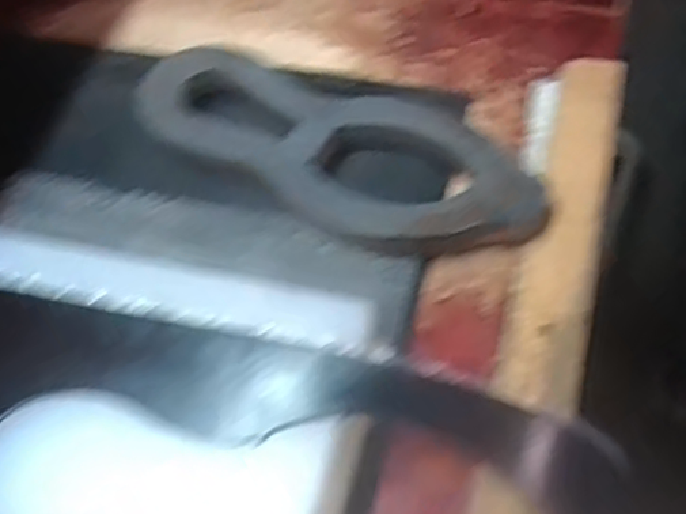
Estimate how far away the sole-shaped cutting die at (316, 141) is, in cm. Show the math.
Endpoints: (133, 107), (548, 219)
Real size: about 24.4 cm
Apparent size = sqrt((548 - 133)^2 + (219 - 107)^2) = 430 px
Focal length: about 800 px
Distance = focal length * real size / apparent size = 800 * 24.4 / 430 = 45.4 cm
